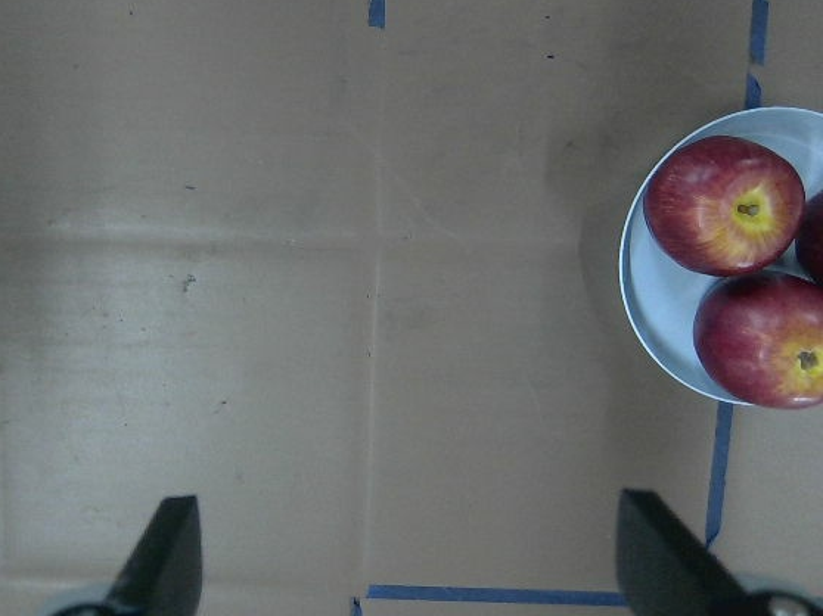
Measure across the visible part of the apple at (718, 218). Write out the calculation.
Real size: about 7.5 cm
Endpoints: (701, 271), (744, 140)
Size in the image = sqrt((744 - 701)^2 + (271 - 140)^2) = 138 px
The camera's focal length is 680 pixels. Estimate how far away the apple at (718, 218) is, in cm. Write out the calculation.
Distance from the camera = focal length * real size / size in the image = 680 * 7.5 / 138 = 37.0 cm
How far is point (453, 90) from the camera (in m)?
0.422
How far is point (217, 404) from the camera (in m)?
0.445
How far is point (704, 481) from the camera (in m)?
0.448
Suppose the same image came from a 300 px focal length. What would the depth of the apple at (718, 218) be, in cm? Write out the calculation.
Distance from the camera = focal length * real size / size in the image = 300 * 7.5 / 138 = 16.3 cm
